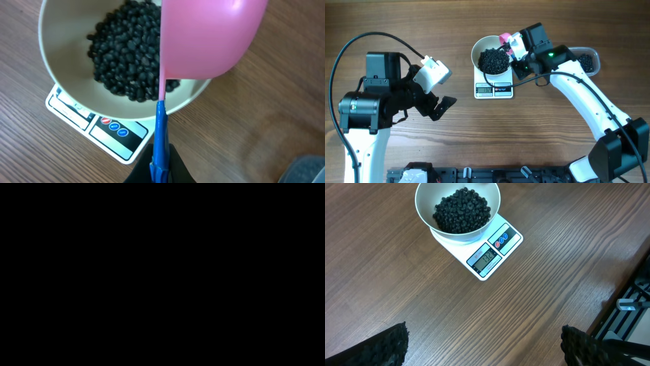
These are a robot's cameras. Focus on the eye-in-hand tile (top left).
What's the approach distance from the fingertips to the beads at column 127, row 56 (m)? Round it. About 0.11 metres
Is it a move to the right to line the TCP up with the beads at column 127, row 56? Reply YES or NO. NO
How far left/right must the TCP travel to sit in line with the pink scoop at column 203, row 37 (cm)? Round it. Right by 2 centimetres
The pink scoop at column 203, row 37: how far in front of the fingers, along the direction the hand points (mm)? About 9 millimetres
